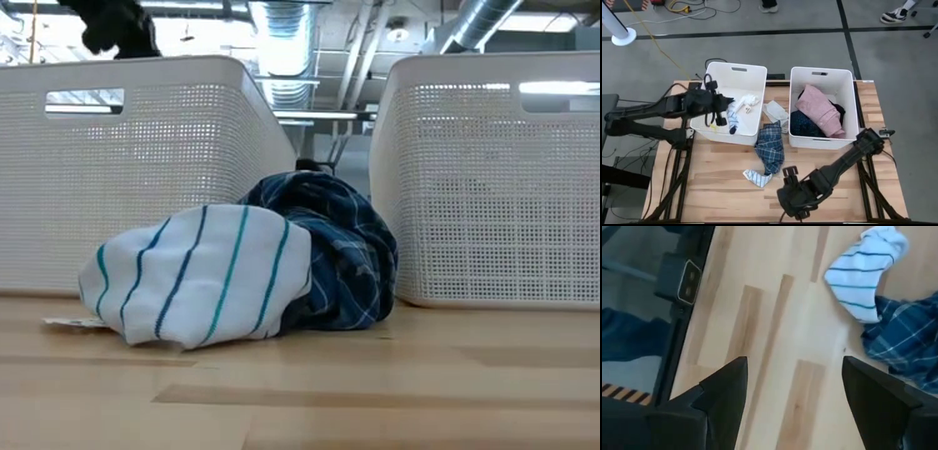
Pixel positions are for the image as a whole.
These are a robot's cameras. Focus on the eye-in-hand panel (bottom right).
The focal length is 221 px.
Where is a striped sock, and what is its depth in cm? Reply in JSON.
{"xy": [864, 268], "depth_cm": 24.2}
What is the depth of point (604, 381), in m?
1.083
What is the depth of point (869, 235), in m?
0.247
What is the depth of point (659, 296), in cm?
22.5
